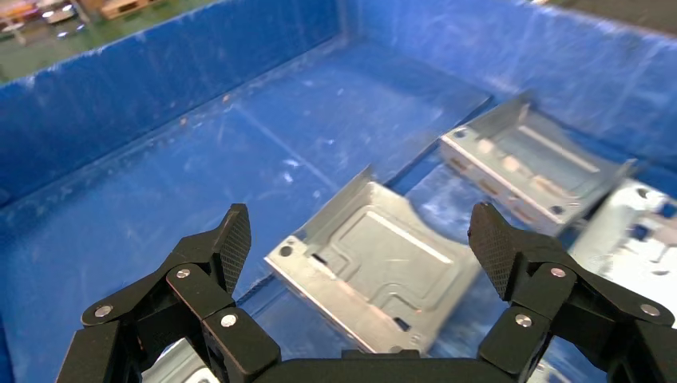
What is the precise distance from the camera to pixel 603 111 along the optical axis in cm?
28.9

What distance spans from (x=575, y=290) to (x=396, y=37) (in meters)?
0.39

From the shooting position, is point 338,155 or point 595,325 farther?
point 338,155

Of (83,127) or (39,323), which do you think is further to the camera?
(83,127)

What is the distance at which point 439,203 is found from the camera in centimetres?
27.3

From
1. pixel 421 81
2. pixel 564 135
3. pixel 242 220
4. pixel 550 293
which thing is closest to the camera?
pixel 550 293

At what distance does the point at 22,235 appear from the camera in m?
0.28

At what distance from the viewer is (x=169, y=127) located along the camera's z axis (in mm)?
363

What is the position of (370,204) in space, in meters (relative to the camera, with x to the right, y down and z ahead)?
(0.024, 0.007, 0.271)

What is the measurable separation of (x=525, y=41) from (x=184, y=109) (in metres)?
0.35

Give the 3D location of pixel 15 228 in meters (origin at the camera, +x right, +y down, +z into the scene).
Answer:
(-0.274, 0.028, 0.291)

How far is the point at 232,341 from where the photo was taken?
0.08m

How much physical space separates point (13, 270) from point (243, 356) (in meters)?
0.30

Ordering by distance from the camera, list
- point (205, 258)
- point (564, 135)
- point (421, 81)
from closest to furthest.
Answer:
point (205, 258) → point (564, 135) → point (421, 81)

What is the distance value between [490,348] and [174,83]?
1.257ft

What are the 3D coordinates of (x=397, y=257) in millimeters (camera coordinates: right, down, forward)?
(40, 43, 241)

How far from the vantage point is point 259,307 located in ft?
0.75

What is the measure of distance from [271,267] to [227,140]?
0.17 m

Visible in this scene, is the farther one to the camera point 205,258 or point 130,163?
point 130,163

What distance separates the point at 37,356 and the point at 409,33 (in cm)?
43.9

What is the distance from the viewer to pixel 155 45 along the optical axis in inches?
13.22

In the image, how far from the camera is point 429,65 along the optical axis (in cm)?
40.1

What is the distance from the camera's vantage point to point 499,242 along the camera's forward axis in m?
0.13
